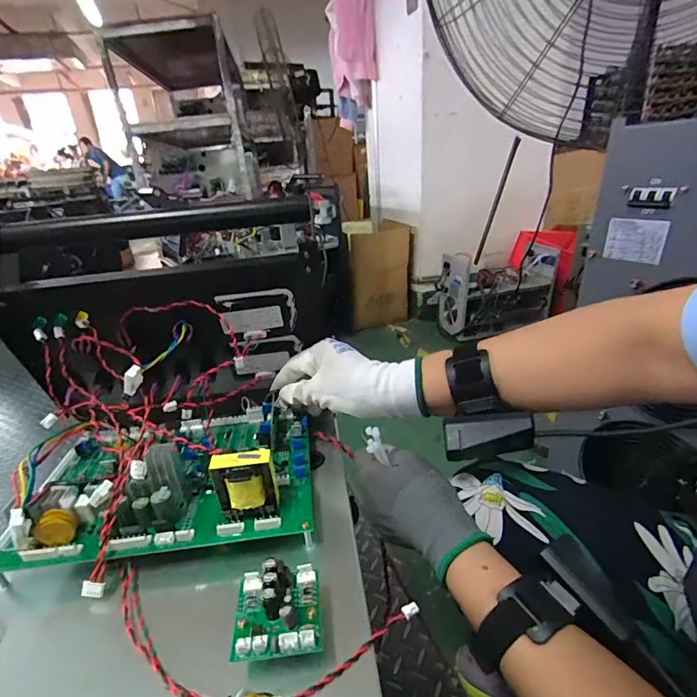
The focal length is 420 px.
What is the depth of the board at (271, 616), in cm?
25.5
